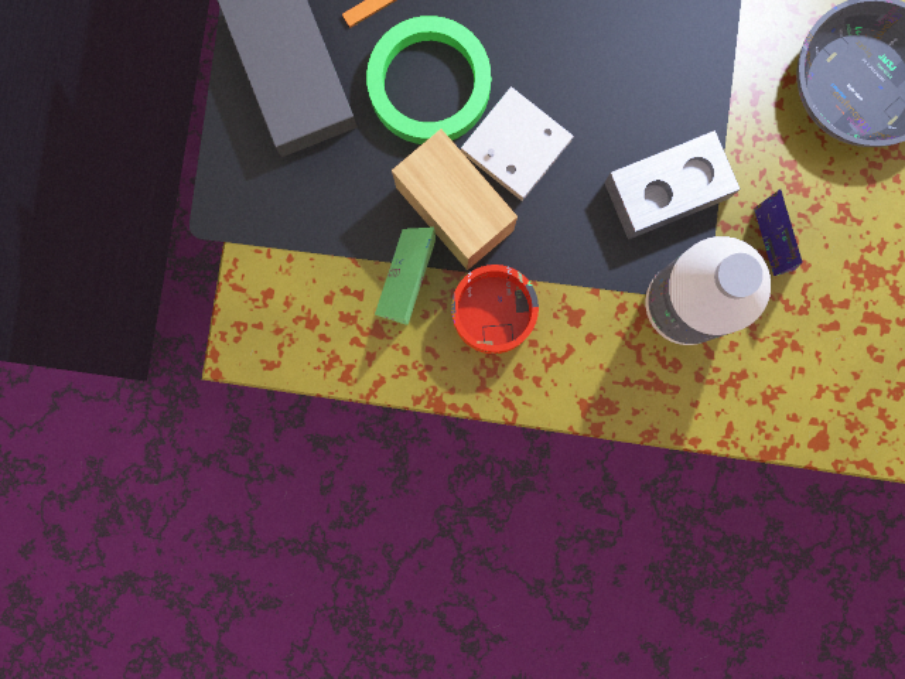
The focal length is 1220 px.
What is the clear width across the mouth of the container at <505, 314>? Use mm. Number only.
59

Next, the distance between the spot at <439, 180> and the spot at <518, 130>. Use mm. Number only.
99

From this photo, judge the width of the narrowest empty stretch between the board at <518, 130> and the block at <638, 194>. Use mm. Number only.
43

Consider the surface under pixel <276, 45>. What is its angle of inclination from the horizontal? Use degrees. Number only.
0

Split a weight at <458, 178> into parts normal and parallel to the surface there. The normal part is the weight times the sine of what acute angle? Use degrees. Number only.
90

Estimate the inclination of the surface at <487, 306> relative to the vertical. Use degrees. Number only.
90

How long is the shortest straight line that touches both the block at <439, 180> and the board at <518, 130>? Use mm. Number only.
10

